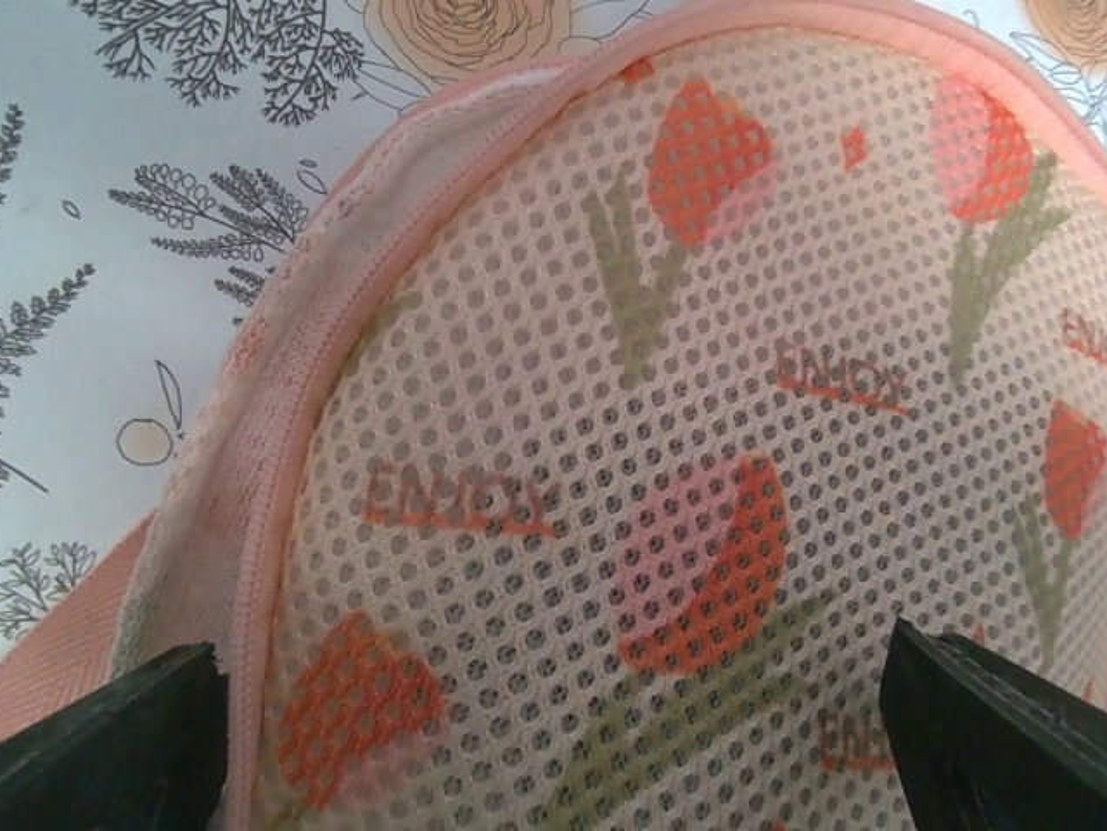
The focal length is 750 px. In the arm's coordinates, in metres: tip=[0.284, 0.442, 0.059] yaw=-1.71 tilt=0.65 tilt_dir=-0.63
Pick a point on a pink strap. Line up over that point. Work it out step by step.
Pink strap: at (49, 674)
Spot straight below the gripper: (573, 686)
Offset right in the image ≈ -0.070 m
Offset up in the image ≈ -0.002 m
Image right, in the arm's axes = (cos(yaw), sin(yaw)) = (cos(-1.71), sin(-1.71)) = (-0.139, -0.990)
Image up, in the arm's axes = (-sin(yaw), cos(yaw)) = (0.990, -0.139)
Move = offset right × image right + offset up × image up = -0.070 × (-0.139, -0.990) + (-0.002) × (0.990, -0.139) = (0.008, 0.070) m
Goal = tip + move = (0.284, 0.442) + (0.008, 0.070) = (0.292, 0.512) m
Distance to move = √(0.008² + 0.070²) = 0.070 m
Lined up already (within 0.02 m)? 0.070 ≥ 0.02, so no
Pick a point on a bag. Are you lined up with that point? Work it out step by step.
Bag: at (699, 388)
Spot straight below the gripper: (573, 686)
Offset right in the image ≈ 0.018 m
Offset up in the image ≈ 0.040 m
Image right, in the arm's axes = (cos(yaw), sin(yaw)) = (cos(-1.71), sin(-1.71)) = (-0.139, -0.990)
Image up, in the arm's axes = (-sin(yaw), cos(yaw)) = (0.990, -0.139)
Move = offset right × image right + offset up × image up = 0.018 × (-0.139, -0.990) + 0.040 × (0.990, -0.139) = (0.037, -0.023) m
Goal = tip + move = (0.284, 0.442) + (0.037, -0.023) = (0.321, 0.419) m
Distance to move = √(0.037² + (-0.023)²) = 0.044 m
Lined up (within 0.02 m)? 0.044 ≥ 0.02, so no
